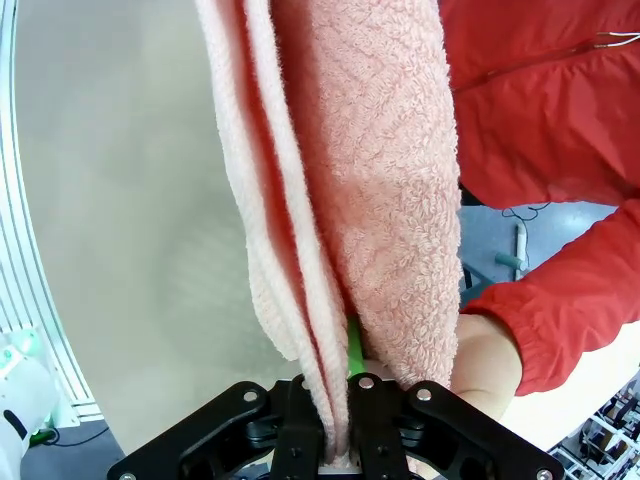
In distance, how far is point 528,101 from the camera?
1.157ft

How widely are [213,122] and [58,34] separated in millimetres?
282

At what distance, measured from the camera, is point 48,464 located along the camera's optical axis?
4.567 ft

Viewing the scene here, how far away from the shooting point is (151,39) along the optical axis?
1.292 feet

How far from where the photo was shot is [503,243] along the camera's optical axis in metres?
1.812

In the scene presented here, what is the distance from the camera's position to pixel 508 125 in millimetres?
397

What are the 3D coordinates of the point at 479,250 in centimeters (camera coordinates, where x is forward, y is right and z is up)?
(176.0, 82.1, -2.2)

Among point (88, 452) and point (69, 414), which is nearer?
point (69, 414)

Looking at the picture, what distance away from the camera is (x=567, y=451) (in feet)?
8.410

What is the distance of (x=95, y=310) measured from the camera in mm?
449

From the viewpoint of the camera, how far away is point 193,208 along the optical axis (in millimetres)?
464

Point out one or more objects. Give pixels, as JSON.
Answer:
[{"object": "towel", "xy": [345, 190]}]

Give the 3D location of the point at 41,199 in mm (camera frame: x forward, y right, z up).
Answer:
(393, -390, 65)

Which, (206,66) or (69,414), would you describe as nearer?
(206,66)

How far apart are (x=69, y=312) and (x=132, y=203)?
195 millimetres

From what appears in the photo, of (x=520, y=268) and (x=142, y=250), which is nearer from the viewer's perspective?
(x=142, y=250)

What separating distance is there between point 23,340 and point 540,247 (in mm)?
2388

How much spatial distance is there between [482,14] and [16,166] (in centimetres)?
78.9
